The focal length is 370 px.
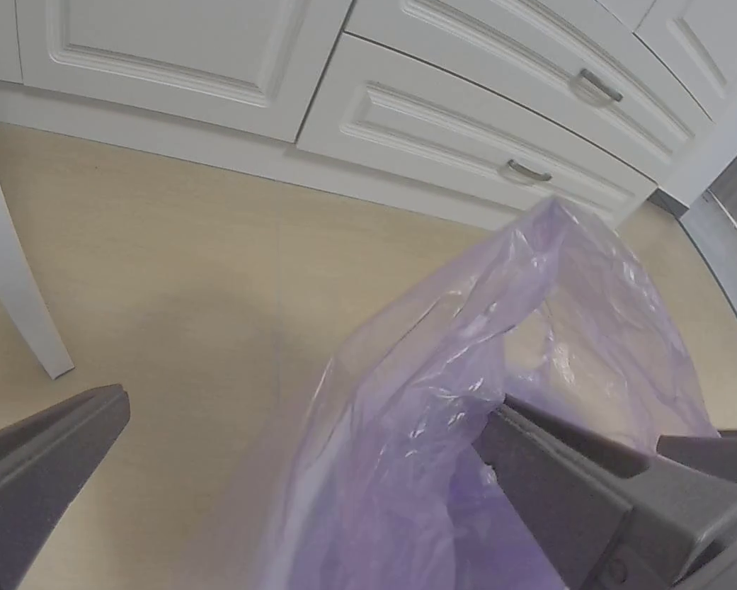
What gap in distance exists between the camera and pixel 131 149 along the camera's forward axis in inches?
17.32

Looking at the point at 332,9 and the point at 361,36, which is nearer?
the point at 332,9

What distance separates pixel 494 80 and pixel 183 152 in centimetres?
46.3

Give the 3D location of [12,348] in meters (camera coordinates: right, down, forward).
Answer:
(-0.336, 0.073, 0.257)

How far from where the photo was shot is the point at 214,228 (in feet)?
1.485

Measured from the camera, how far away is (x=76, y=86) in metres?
0.322

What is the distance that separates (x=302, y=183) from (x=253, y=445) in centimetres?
39.6

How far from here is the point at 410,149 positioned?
0.528m

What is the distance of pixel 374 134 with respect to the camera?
0.495 metres

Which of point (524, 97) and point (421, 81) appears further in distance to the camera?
point (524, 97)

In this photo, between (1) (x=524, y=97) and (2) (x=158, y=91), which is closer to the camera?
(2) (x=158, y=91)

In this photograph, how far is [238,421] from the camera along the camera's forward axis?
35.4 centimetres

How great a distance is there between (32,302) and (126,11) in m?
0.340

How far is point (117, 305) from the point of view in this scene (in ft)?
1.116

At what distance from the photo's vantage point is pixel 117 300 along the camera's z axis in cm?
34.1

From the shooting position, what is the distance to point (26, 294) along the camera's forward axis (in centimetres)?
16.9

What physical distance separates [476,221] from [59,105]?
752 mm

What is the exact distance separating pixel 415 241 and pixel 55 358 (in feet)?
1.774

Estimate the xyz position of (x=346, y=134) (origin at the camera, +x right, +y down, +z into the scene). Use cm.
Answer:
(-2.6, -22.4, 48.2)

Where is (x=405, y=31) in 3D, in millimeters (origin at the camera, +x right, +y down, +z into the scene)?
(56, -303, 364)

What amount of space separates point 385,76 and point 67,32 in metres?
0.408
